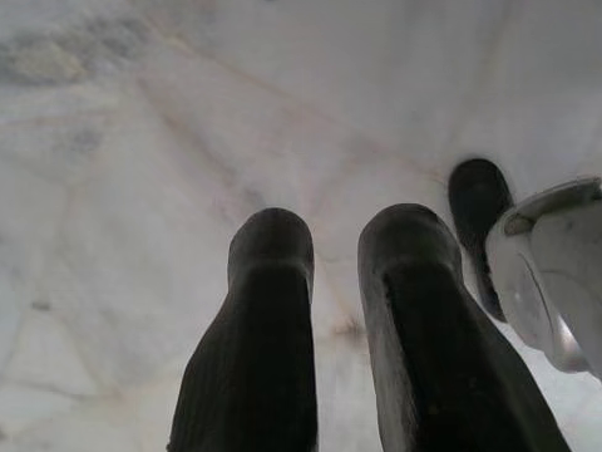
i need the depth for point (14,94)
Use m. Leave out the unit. 0.681
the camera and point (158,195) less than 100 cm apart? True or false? True
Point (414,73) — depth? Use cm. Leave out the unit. 58.7
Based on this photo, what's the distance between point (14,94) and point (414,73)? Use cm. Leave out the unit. 52.6
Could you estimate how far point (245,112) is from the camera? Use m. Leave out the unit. 0.626
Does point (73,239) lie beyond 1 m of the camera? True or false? False
